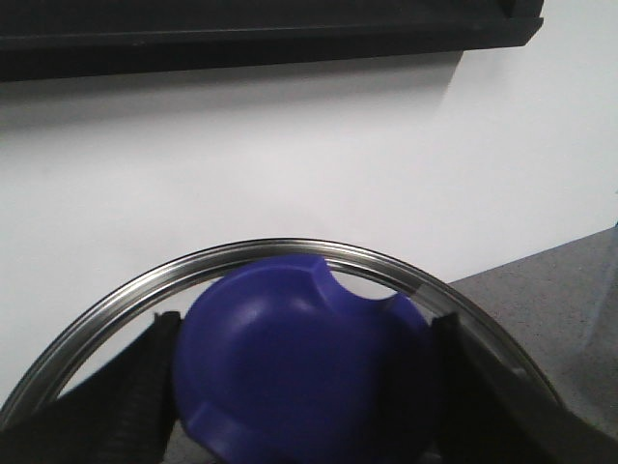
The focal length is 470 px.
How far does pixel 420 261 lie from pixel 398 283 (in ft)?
1.24

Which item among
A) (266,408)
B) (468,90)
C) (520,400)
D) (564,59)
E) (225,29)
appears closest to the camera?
(520,400)

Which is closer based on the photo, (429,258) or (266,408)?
(266,408)

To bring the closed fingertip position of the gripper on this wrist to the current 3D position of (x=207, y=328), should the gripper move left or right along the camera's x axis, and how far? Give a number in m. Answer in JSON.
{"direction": "left", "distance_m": 0.024}

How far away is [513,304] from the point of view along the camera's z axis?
0.57 meters

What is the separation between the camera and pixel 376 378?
0.361 ft

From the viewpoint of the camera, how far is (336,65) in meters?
0.40

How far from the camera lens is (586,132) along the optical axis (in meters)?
0.59

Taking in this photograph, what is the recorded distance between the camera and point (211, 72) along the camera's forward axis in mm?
355

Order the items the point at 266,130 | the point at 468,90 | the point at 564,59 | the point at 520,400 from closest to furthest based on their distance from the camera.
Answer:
the point at 520,400 < the point at 266,130 < the point at 468,90 < the point at 564,59

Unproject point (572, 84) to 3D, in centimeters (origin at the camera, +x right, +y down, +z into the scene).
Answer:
(29.9, -14.6, 54.7)

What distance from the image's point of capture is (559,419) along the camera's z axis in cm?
7.8

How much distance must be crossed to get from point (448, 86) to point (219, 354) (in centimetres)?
42.3

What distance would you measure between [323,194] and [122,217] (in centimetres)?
18.0

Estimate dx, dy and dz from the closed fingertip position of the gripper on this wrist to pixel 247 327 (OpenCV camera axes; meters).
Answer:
(-0.015, -0.005, 0.001)

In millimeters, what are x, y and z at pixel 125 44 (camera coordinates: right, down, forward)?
(-102, -93, 267)

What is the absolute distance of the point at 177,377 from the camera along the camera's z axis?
10.2cm

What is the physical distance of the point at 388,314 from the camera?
11.7cm

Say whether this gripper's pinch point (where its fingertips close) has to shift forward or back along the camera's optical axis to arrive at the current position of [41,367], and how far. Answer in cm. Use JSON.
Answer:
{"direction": "forward", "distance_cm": 4.1}

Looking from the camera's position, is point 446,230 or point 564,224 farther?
point 564,224

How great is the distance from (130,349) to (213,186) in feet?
1.02

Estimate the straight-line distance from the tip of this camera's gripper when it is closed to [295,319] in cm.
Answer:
0.8

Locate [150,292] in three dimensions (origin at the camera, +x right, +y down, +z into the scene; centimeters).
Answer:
(-5.8, 2.9, 17.4)

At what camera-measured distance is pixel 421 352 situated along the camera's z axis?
0.11m

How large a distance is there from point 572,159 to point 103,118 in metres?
0.55

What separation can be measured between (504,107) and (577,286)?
0.25m

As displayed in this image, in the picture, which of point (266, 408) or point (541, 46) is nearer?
point (266, 408)
